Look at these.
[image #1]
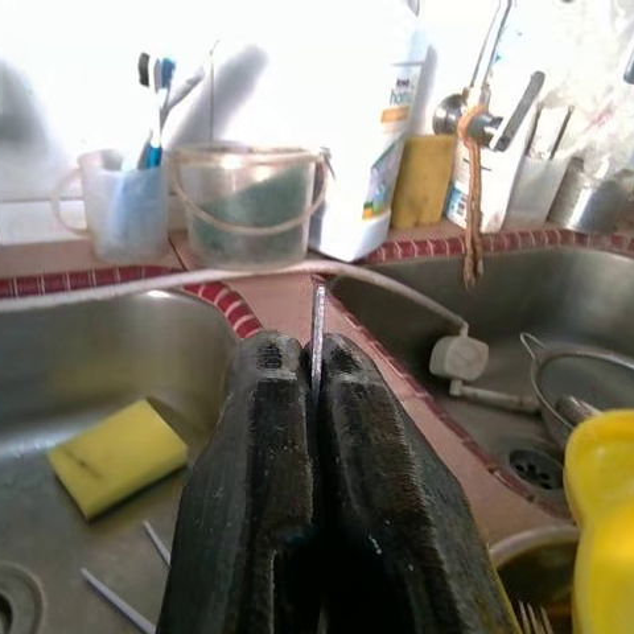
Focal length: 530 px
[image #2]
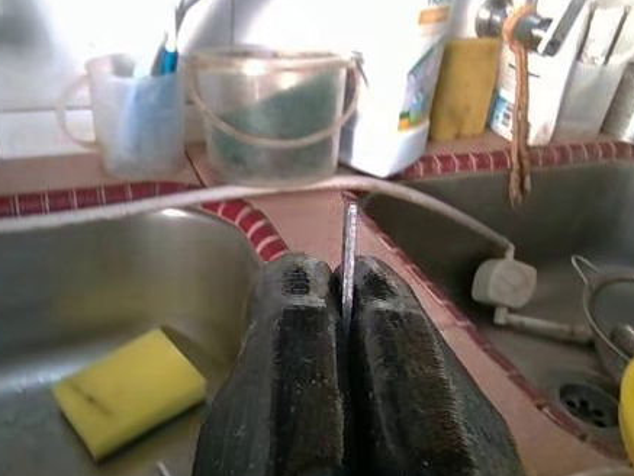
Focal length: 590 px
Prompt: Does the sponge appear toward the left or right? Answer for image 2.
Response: left

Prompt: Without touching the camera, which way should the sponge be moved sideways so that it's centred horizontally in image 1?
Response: right

